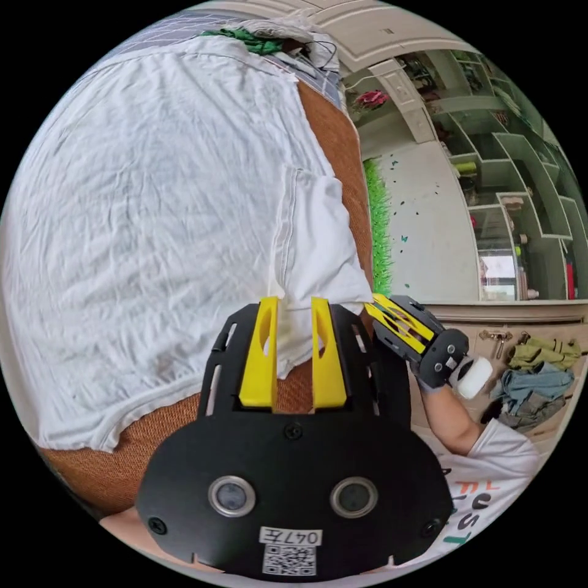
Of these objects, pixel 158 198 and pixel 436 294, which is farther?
pixel 436 294

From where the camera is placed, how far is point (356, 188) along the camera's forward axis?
1.443 ft

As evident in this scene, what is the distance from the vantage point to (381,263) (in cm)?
148.5

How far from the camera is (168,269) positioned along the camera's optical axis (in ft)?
0.512

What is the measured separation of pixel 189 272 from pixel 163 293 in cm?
3.8

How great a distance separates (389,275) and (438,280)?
0.439 metres

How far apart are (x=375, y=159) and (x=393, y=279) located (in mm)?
1486

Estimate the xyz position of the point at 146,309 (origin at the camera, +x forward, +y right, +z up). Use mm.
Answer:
(139, -159, -10)

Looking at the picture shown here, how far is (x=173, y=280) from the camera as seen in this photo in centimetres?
16.0

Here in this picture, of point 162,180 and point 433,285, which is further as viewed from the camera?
point 433,285

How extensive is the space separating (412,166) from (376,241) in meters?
0.967

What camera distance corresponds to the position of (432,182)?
1098mm

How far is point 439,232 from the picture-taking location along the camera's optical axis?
1.108 meters

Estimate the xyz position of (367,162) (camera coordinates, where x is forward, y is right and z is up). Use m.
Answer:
(1.582, 0.857, 1.657)

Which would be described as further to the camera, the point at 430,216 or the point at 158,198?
the point at 430,216

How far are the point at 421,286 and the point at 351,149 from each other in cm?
123.1

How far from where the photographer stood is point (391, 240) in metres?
1.421

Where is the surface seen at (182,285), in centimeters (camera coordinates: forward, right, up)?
(16.8, -12.8, 1.7)

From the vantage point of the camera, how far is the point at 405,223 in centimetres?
132.9

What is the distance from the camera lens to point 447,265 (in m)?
1.071
